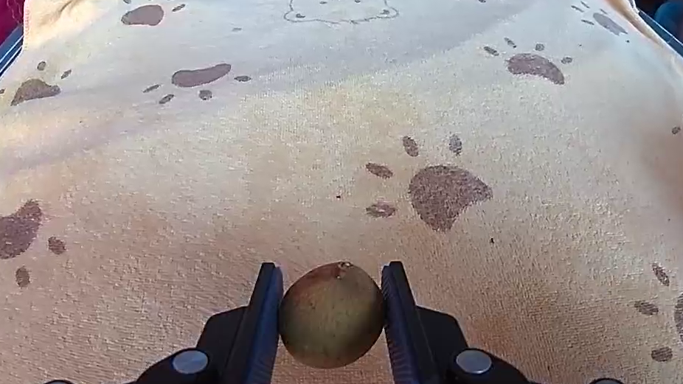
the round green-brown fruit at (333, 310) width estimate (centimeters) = 2.8
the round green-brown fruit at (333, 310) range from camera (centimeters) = 10.7
